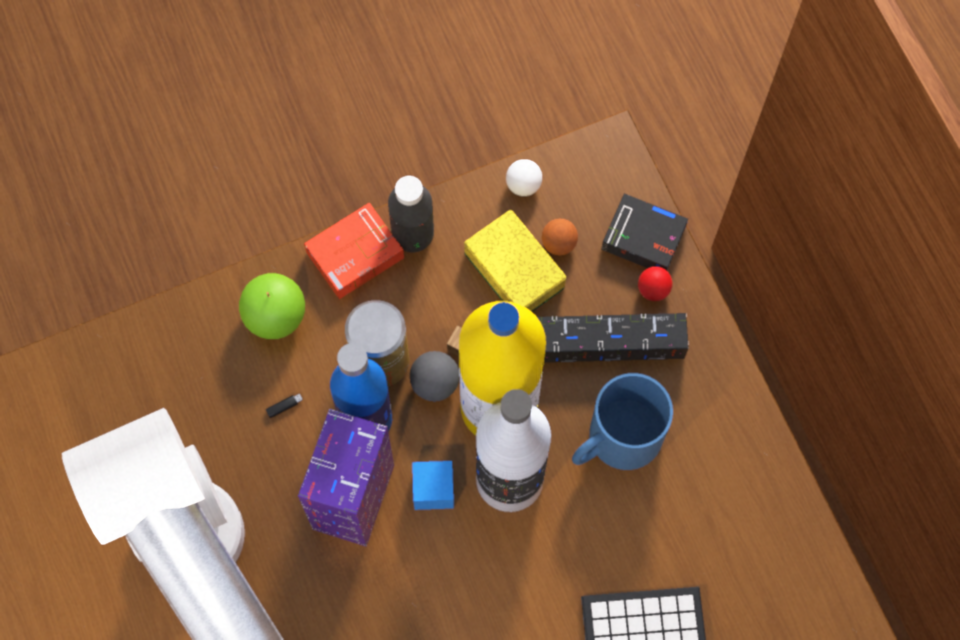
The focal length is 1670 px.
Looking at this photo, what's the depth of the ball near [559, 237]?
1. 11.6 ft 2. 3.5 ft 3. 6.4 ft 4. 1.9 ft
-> 3.
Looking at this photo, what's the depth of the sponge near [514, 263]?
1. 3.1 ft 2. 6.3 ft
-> 2.
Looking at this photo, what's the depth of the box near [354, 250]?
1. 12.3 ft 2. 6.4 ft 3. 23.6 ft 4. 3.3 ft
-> 2.
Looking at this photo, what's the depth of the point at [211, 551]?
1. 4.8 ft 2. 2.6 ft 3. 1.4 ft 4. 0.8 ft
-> 1.
